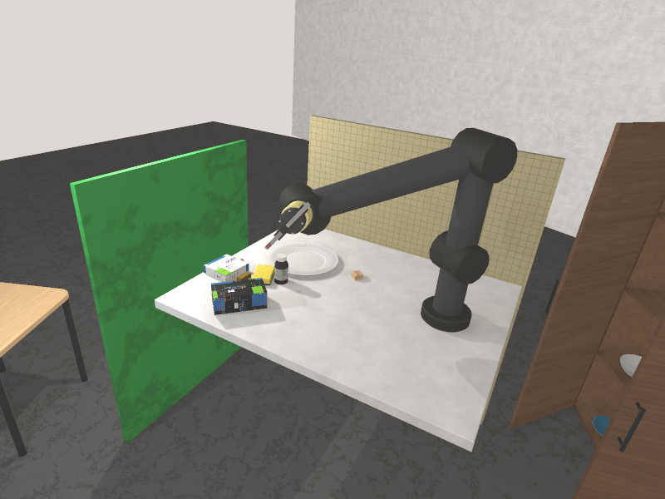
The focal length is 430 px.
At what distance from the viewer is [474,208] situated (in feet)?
3.468

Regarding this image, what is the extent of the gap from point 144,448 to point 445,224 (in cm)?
141.4

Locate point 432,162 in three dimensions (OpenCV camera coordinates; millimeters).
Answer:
(238, -206, 1033)

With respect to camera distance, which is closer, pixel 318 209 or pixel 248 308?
pixel 318 209

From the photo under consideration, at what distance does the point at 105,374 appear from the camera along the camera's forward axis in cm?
197.3

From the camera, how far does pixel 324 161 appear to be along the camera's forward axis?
5.779 feet

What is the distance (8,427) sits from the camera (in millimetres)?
1514

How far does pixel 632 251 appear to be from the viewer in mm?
1619

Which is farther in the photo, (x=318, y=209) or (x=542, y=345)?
(x=542, y=345)

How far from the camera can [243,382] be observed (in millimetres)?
1990

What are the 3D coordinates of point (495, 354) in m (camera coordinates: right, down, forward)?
(0.421, 0.271, 1.120)

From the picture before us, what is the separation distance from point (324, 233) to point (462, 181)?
75.3cm

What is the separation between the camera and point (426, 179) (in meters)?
1.043

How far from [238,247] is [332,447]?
36.45 inches

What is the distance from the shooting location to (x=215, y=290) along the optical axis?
3.924ft

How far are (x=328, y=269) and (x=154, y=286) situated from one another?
648mm

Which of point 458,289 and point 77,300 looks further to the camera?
point 77,300
